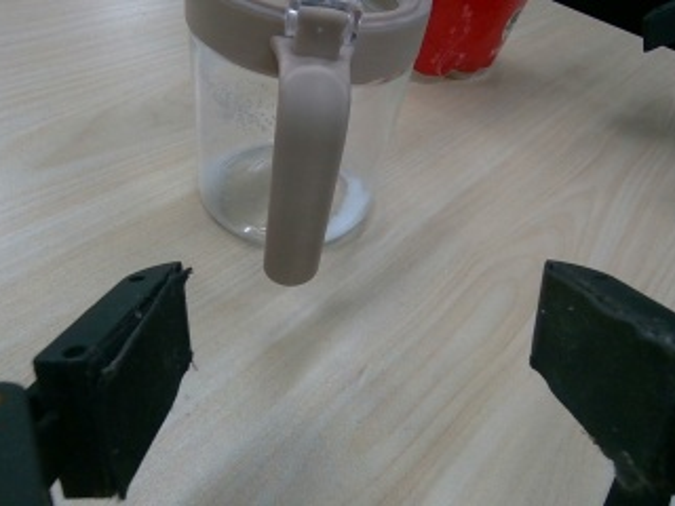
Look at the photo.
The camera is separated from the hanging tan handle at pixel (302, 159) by 4.7in.
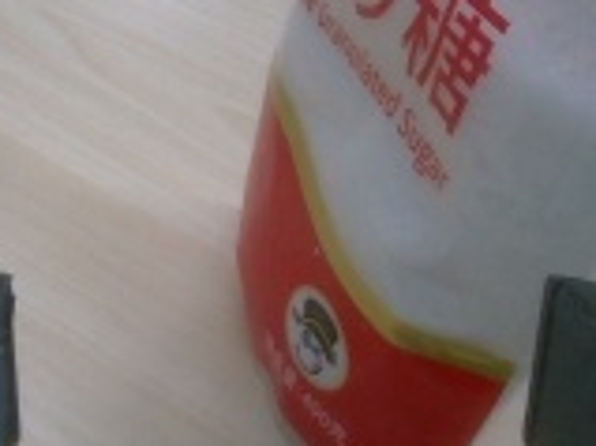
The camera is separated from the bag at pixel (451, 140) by 5.2in.
